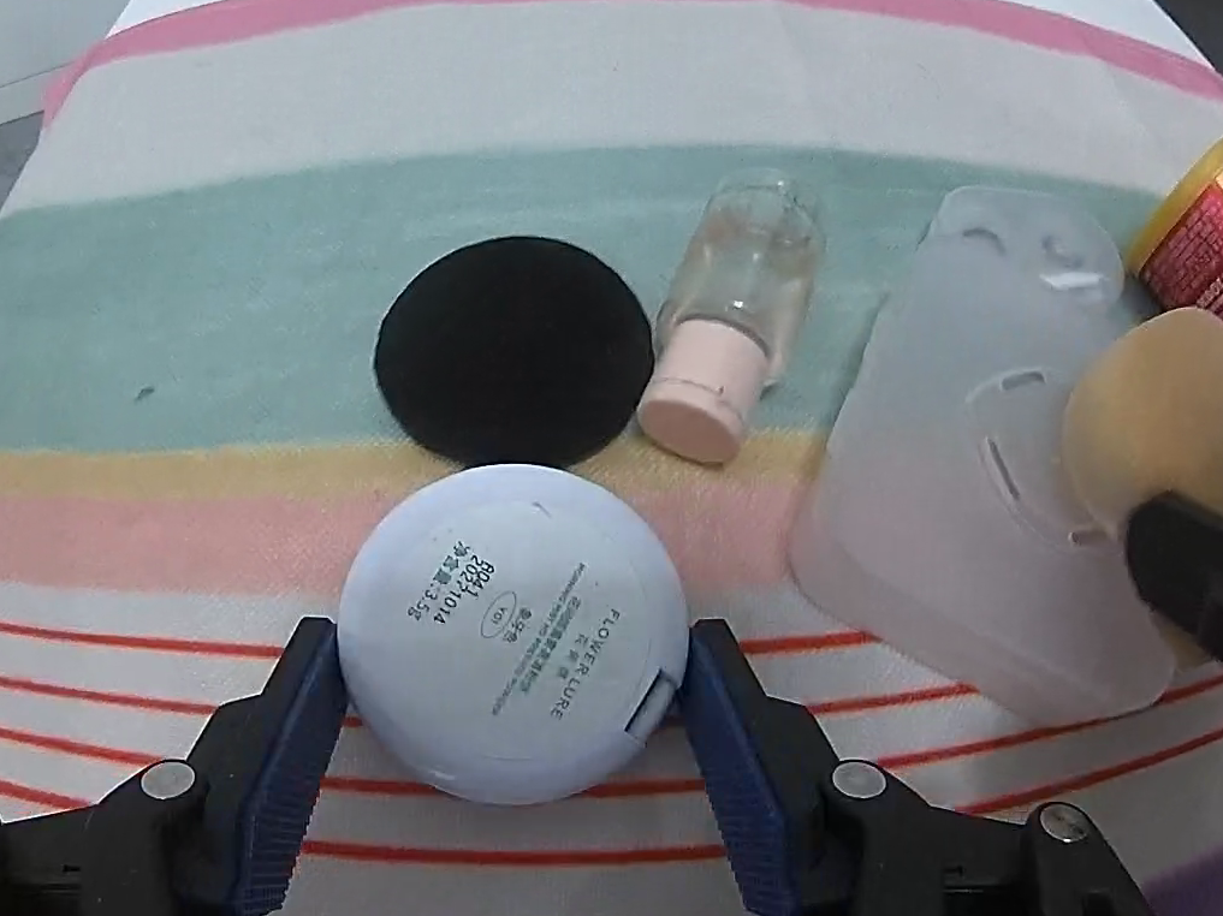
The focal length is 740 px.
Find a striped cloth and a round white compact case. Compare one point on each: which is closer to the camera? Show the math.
Striped cloth: at (154, 459), depth ~ 15.3 cm
Round white compact case: at (509, 612), depth ~ 11.3 cm
Compare the depths: 11.3 < 15.3
Closer to the camera: round white compact case
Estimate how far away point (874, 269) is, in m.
0.159
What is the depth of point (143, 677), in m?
0.132
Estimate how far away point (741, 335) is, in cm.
13.1
